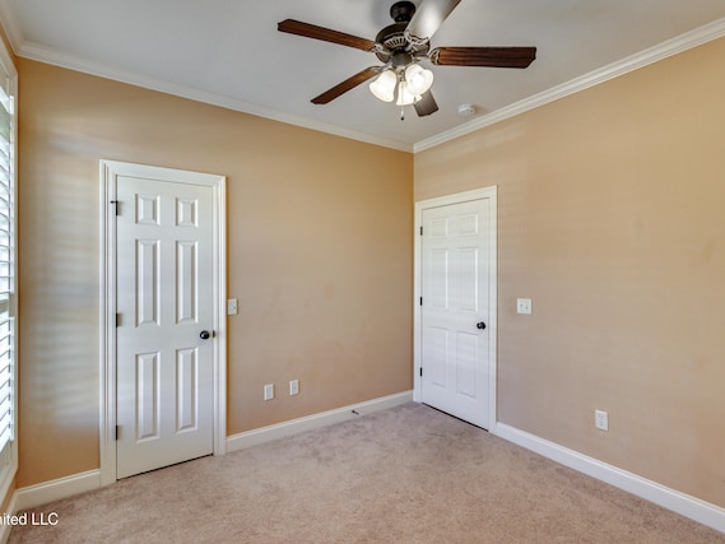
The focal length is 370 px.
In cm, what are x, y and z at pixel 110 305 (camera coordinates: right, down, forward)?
(-160, 21, 233)

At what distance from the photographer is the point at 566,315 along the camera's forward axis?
8.73ft

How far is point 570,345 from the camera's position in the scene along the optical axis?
264cm

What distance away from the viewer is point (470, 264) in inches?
130

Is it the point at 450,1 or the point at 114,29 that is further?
the point at 114,29

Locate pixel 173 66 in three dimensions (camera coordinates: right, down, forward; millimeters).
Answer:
(-1198, -1303, 2344)

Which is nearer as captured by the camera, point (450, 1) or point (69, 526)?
point (450, 1)

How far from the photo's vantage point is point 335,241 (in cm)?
338

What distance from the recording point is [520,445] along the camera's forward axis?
2.92 m

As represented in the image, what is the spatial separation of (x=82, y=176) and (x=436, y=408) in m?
3.40

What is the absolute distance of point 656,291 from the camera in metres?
2.25

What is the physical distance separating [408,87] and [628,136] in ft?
5.18

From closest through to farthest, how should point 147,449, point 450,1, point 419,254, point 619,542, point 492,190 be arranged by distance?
point 450,1
point 619,542
point 147,449
point 492,190
point 419,254

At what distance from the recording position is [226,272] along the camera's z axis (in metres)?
2.77

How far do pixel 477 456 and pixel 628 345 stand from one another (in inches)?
50.2

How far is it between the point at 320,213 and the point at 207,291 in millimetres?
1161

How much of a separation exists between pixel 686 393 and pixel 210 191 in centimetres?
324

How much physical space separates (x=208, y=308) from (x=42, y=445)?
1.20 meters

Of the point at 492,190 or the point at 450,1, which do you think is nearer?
the point at 450,1

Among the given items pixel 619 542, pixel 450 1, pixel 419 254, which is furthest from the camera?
pixel 419 254

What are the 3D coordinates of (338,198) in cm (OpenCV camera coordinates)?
(-22, -67, 340)

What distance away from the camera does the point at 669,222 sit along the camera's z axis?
2.20 metres

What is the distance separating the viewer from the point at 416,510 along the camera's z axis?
215 cm
